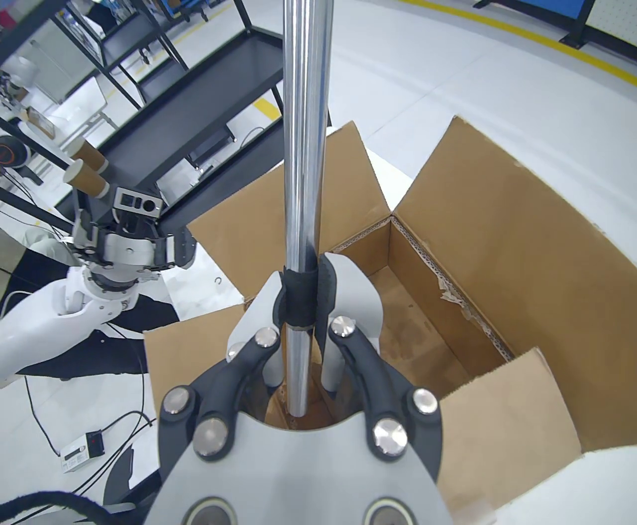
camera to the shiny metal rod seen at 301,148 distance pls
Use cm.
8.7 cm.
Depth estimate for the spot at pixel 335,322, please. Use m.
0.085 m.
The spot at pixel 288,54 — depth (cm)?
7.5 cm.
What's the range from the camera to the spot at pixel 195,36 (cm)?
242.4 cm.
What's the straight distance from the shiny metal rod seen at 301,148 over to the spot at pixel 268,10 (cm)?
332.4 cm.
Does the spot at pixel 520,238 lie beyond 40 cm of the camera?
No.
